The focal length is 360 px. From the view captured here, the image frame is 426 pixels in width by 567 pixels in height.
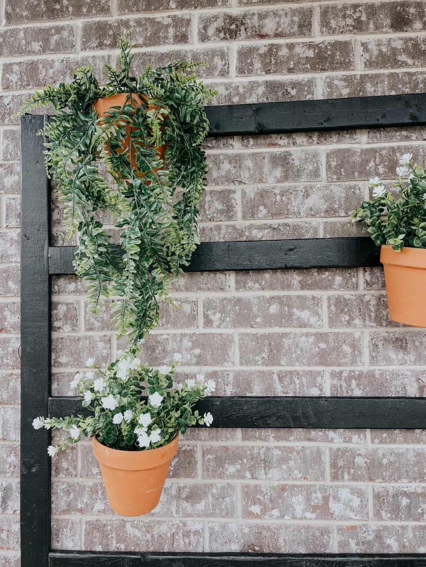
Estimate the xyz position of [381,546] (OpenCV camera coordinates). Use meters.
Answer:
(0.49, 0.76, 1.06)

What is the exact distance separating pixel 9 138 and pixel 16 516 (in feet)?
3.83

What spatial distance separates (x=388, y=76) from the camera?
108cm

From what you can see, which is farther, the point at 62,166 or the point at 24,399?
the point at 24,399

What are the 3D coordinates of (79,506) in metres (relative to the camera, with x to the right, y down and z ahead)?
(-0.41, 0.68, 1.10)

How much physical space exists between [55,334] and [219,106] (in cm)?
84

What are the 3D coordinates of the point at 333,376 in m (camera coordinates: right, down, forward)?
(0.36, 0.27, 1.08)

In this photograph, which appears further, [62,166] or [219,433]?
[219,433]

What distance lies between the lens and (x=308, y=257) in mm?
1041

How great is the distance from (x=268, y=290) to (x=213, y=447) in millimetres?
495

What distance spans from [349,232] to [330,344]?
0.34m

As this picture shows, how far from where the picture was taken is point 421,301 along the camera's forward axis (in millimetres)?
885

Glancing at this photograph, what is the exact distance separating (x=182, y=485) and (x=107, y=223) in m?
0.82

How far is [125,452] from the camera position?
0.86 m

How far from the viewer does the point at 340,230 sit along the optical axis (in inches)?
42.6

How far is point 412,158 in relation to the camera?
106 cm

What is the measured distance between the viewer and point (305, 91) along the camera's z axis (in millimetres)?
1088

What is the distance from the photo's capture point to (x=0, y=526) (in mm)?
1118

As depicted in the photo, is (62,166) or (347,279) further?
(347,279)

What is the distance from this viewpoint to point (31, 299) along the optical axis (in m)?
1.08

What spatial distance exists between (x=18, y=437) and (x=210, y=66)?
1269 millimetres
